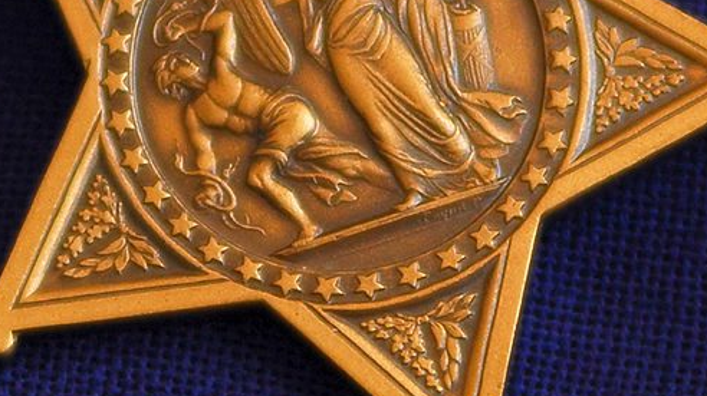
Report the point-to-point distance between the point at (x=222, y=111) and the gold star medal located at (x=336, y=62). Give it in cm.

0.8 cm

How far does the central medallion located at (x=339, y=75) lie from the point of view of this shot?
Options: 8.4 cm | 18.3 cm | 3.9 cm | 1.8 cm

18.3 cm

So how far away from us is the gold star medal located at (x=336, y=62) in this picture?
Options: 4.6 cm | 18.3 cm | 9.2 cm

18.3 cm

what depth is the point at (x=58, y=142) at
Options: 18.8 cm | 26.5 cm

18.8 cm

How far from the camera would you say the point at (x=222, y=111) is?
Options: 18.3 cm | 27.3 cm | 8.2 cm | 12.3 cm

18.3 cm

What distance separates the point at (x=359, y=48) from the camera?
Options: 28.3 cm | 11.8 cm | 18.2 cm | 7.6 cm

18.2 cm

